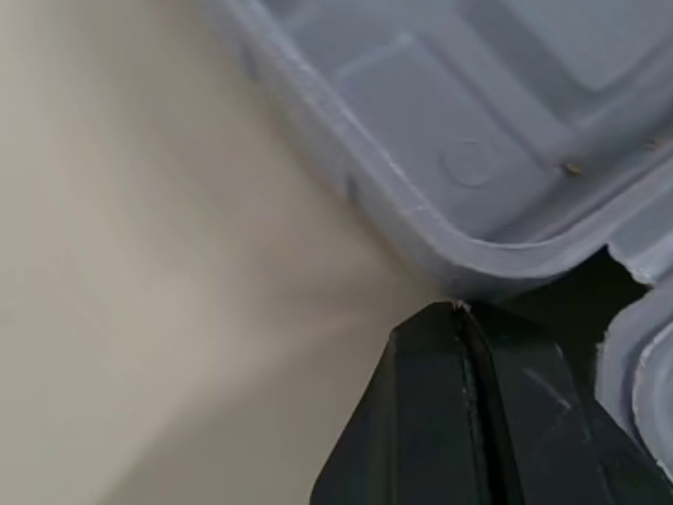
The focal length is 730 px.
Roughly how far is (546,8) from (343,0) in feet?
0.114

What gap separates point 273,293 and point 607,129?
58 millimetres

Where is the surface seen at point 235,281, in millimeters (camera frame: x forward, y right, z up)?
(105, -14, -4)

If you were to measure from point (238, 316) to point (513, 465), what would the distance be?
5.1cm

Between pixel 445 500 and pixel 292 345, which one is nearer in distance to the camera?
pixel 445 500

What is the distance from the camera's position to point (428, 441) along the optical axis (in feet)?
0.209

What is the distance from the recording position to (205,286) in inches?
4.11

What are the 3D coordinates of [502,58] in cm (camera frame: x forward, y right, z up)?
(11.7, 2.7, 3.2)

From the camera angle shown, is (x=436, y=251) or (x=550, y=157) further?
(x=550, y=157)

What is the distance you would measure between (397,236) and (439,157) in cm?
2.7

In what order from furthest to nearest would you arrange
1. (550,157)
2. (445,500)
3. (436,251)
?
(550,157), (436,251), (445,500)

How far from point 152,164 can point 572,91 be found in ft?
0.221

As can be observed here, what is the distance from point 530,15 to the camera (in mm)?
120

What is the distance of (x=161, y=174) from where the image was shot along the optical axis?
111 millimetres

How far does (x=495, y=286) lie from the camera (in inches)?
3.41

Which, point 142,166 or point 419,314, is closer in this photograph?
point 419,314

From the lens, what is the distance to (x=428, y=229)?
0.274ft

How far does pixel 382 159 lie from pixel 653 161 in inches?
1.53

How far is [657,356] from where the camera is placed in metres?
0.081

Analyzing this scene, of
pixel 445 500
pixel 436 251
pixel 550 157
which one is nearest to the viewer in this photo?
pixel 445 500

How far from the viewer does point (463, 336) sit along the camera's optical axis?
80 millimetres

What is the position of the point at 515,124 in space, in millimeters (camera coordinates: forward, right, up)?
(112, 28, 20)

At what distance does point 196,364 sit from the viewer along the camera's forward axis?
0.100 metres
